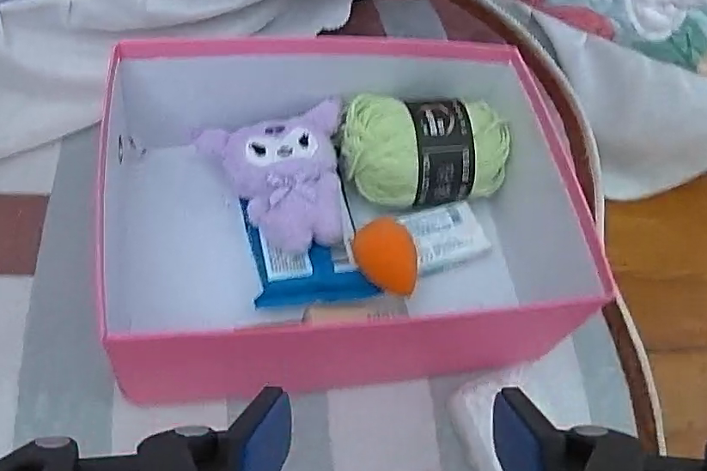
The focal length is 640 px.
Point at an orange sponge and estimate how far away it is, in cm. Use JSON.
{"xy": [389, 256], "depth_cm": 40.5}
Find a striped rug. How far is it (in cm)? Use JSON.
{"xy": [3, 316], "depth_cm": 36.9}
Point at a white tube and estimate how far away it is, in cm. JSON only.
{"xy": [454, 238], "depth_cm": 45.7}
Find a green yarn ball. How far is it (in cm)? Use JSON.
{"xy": [423, 148], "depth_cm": 43.6}
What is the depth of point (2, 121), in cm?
40.2
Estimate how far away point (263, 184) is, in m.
0.41
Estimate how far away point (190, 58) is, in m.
0.39
